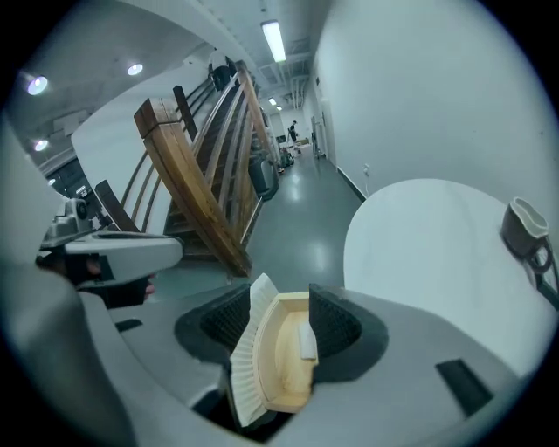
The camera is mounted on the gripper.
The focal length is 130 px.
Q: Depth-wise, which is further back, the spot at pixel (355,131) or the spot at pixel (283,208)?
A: spot at pixel (283,208)
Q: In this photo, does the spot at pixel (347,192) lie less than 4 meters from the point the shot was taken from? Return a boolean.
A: True
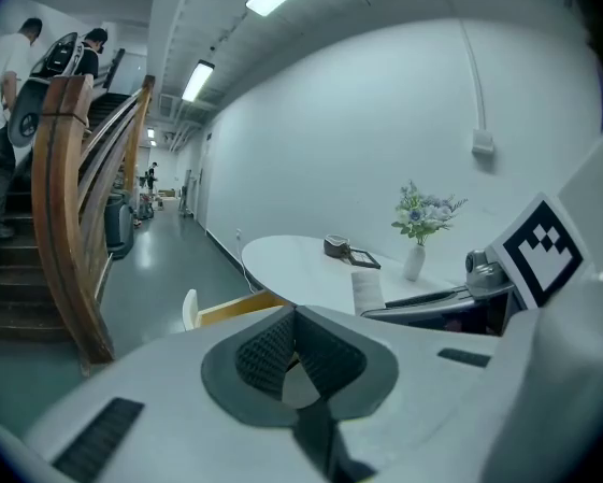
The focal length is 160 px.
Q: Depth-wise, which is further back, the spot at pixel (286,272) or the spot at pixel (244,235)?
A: spot at pixel (244,235)
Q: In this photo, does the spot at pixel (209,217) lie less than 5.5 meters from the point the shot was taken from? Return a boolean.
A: True
